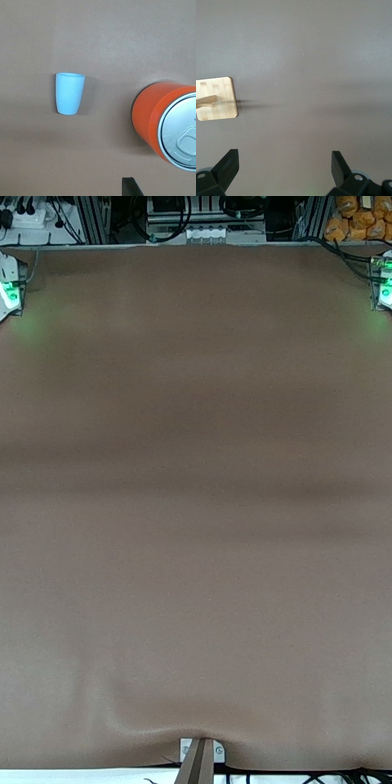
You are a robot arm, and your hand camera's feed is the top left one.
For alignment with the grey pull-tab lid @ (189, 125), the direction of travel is right.
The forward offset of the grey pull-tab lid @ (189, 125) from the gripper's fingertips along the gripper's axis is 29.7 centimeters.
